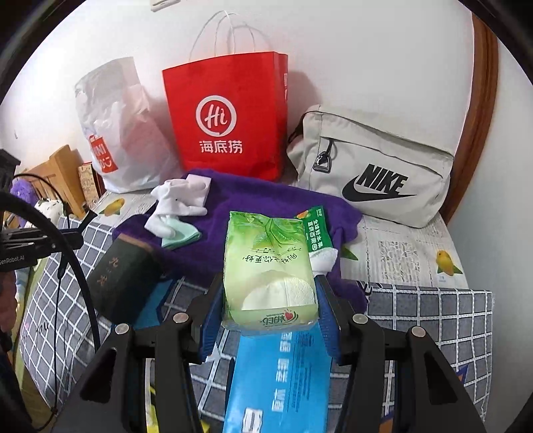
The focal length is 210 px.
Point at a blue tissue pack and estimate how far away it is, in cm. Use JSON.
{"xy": [280, 376], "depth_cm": 14.1}
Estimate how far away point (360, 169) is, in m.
0.320
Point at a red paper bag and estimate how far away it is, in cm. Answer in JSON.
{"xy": [230, 117], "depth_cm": 33.2}
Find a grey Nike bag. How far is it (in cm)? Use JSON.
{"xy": [373, 167], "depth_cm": 31.3}
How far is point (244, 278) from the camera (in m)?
0.106
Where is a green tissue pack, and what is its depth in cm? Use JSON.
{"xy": [266, 263], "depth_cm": 11.2}
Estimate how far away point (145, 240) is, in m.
0.254
